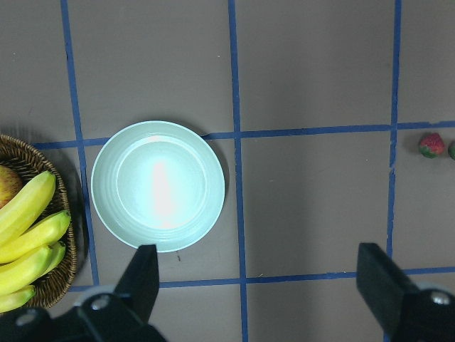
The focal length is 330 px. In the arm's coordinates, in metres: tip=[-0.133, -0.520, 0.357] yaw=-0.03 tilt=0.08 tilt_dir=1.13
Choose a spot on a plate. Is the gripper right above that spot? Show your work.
Plate: pixel (158, 178)
Going straight down, the gripper lands at: (238, 163)
Gap right in the picture: about -0.122 m
Gap up in the picture: about -0.021 m
Picture right, in the arm's axes = (cos(yaw), sin(yaw)) = (cos(-0.03), sin(-0.03)) = (1.000, -0.030)
Picture up, in the arm's axes = (-sin(yaw), cos(yaw)) = (0.030, 1.000)
Move = gap right * picture right + gap up * picture up = -0.122 * (1.000, -0.030) + (-0.021) * (0.030, 1.000) = (-0.123, -0.017) m
New position = tip + move = (-0.133, -0.520) + (-0.123, -0.017) = (-0.256, -0.537) m
Distance to move = sqrt((-0.123)^2 + (-0.017)^2) = 0.124 m
Lined up (within 0.02 m)? 0.124 >= 0.02, so no
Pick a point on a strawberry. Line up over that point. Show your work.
Strawberry: pixel (431, 146)
Going straight down, the gripper lands at: (238, 163)
Gap right in the picture: about 0.281 m
Gap up in the picture: about 0.024 m
Picture right, in the arm's axes = (cos(yaw), sin(yaw)) = (cos(-0.03), sin(-0.03)) = (1.000, -0.030)
Picture up, in the arm's axes = (-sin(yaw), cos(yaw)) = (0.030, 1.000)
Move = gap right * picture right + gap up * picture up = 0.281 * (1.000, -0.030) + 0.024 * (0.030, 1.000) = (0.282, 0.016) m
New position = tip + move = (-0.133, -0.520) + (0.282, 0.016) = (0.149, -0.504) m
Distance to move = sqrt(0.282^2 + 0.016^2) = 0.282 m
Lined up already (within 0.02 m)? 0.282 >= 0.02, so no
